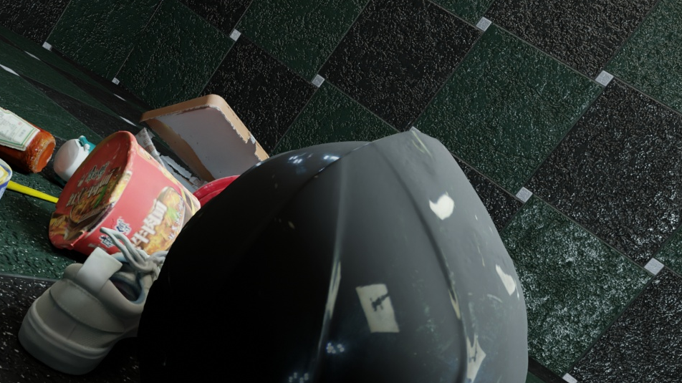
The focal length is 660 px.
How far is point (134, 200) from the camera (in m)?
0.639
